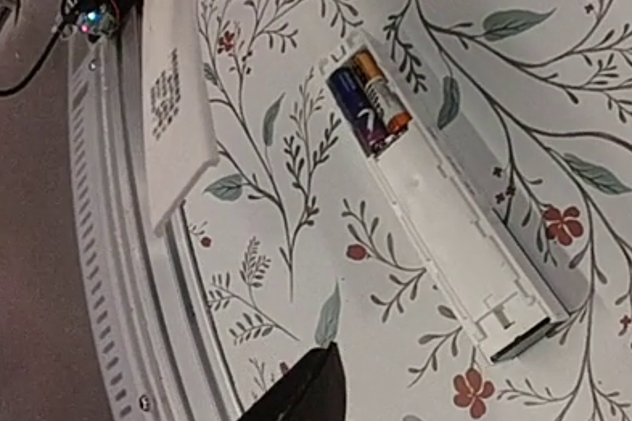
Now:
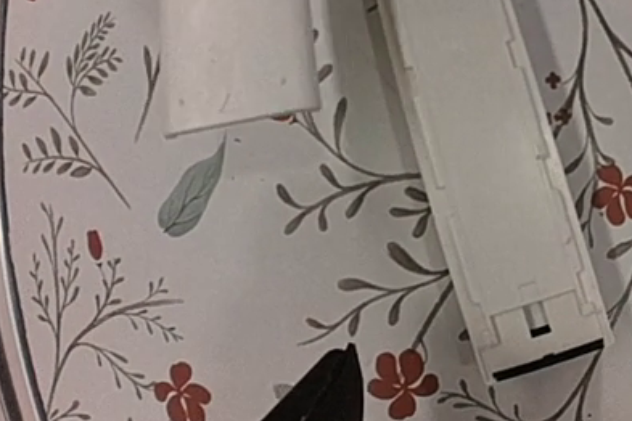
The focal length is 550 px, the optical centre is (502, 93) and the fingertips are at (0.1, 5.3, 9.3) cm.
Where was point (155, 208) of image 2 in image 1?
[312, 335]
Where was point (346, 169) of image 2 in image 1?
[403, 272]
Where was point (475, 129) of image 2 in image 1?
[436, 220]
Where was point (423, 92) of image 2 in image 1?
[405, 211]
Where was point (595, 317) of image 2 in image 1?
[537, 304]
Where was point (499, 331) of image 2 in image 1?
[484, 330]
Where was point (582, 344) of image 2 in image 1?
[536, 324]
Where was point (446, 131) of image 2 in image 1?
[422, 228]
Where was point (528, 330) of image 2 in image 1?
[501, 325]
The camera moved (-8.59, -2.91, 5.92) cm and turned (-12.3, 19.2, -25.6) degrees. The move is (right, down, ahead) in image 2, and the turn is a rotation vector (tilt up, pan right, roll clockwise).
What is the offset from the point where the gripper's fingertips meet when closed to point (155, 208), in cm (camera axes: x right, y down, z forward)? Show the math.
Match in image 1: (312, 335)
Lens distortion: noticeable, but triangulation still works here
Without the rotation = (312, 335) rotated by (12.3, -19.2, 25.6) degrees = (12, 80)
Shift in x = 12 - 155 = -143 px
Pixels from centre = 12 - 502 = -490 px
Depth = (focal length * move right - pixels from centre * move ahead) / shift = (550 * (-8.59) - (-490) * 5.92) / (-143) = (-4724.5 - (-2900.8)) / (-143) = -1823.7 / (-143) = 12.8 cm
Right of the camera: about -9.6 cm
Down from the camera: about 3.1 cm
From the fingertips = (right, down, depth) - fingertips = (-9.6, 3.1, 12.8) - (0.1, 5.3, 9.3) = (-9.7, -2.2, 3.5) cm
Is that point where the fingertips would close? no
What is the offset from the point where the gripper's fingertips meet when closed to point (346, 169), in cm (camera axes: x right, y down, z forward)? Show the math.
Match in image 1: (403, 272)
Lens distortion: small
Without the rotation = (403, 272) rotated by (12.3, -19.2, 25.6) degrees = (154, 58)
Shift in x = 154 - 346 = -192 px
Pixels from centre = 154 - 502 = -348 px
Depth = (focal length * move right - pixels from centre * move ahead) / shift = (550 * (-8.59) - (-348) * 5.92) / (-192) = (-4724.5 - (-2060.16)) / (-192) = -2664.34 / (-192) = 13.9 cm
Right of the camera: about -4.1 cm
Down from the camera: about 2.0 cm
From the fingertips = (right, down, depth) - fingertips = (-4.1, 2.0, 13.9) - (0.1, 5.3, 9.3) = (-4.2, -3.3, 4.6) cm
Is that point where the fingertips would close? no
